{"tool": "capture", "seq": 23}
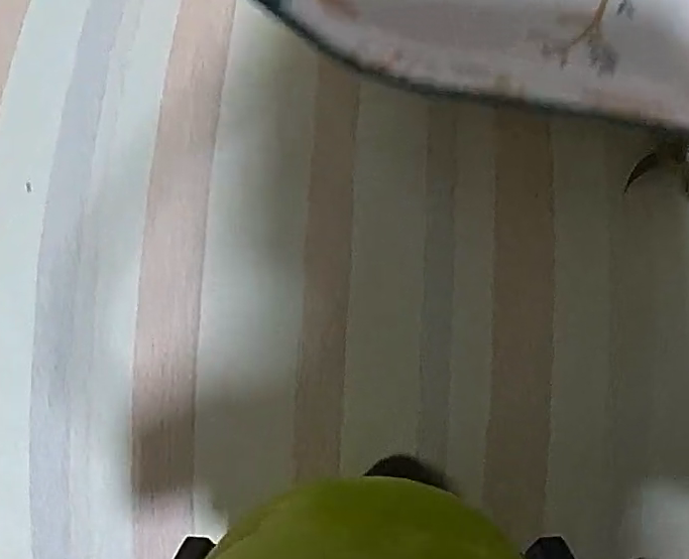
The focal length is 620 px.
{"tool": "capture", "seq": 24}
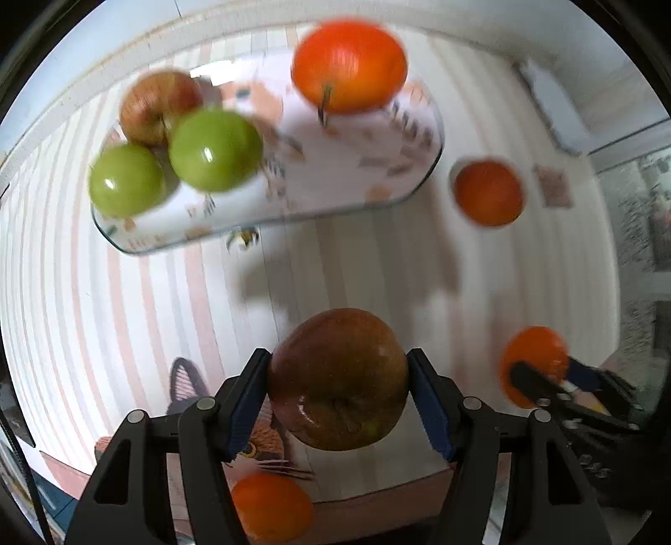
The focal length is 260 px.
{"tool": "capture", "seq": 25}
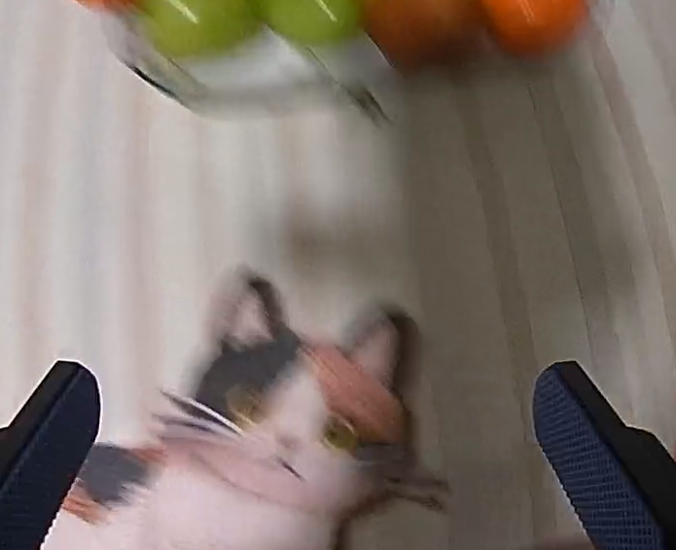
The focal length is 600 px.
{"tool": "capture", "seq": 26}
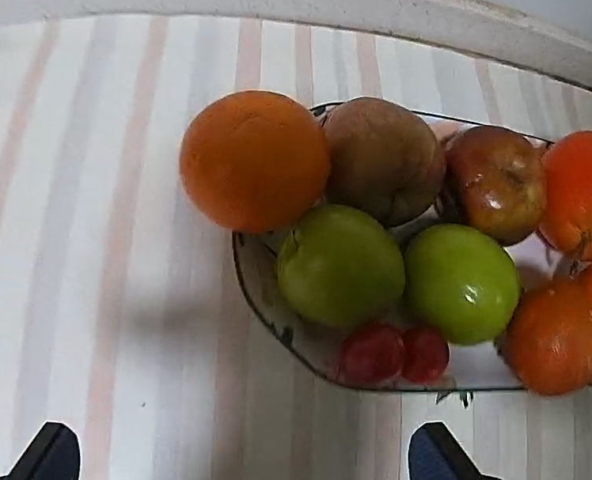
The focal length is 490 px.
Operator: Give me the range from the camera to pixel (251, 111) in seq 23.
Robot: 5.6 inches.
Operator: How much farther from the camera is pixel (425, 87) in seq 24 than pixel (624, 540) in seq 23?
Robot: 2.1 inches.
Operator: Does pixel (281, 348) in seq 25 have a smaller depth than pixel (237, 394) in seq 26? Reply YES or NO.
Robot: NO.
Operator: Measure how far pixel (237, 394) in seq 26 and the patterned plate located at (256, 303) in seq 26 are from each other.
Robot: 1.9 inches.
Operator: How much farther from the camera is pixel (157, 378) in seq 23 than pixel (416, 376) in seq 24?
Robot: 1.5 inches.
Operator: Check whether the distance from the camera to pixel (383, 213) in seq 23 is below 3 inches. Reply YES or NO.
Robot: NO.
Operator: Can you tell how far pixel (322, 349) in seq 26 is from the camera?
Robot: 8.2 inches.
